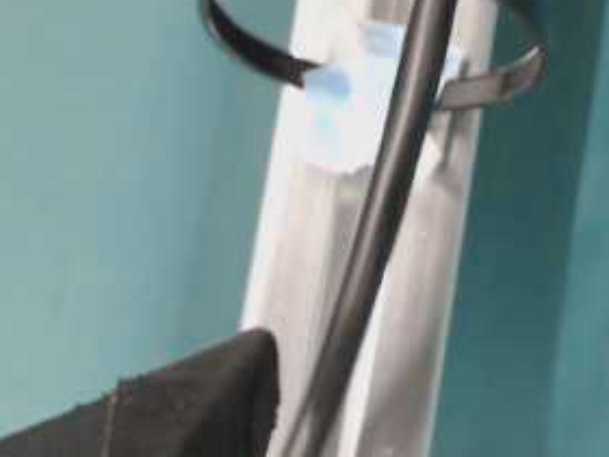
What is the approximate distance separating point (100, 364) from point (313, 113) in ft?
0.182

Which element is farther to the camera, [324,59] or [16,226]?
[16,226]

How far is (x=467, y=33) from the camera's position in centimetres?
20.9

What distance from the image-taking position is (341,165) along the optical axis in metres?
0.203

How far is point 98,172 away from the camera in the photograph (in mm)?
231

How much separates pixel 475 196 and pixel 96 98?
64 millimetres

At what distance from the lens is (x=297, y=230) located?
8.04 inches

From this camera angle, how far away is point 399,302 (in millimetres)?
202

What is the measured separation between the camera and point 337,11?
0.204 metres

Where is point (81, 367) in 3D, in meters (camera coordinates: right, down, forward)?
(-0.035, 0.022, 0.224)

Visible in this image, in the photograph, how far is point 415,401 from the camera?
0.198 m

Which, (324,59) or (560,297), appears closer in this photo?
(324,59)

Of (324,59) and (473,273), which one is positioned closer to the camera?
(324,59)

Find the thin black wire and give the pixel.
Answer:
(393, 150)

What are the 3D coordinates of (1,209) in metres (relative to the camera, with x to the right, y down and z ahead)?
(-0.048, -0.003, 0.229)

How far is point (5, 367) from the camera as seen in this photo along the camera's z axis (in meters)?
0.223

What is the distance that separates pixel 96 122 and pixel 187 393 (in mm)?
126

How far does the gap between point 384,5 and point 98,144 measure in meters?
0.055
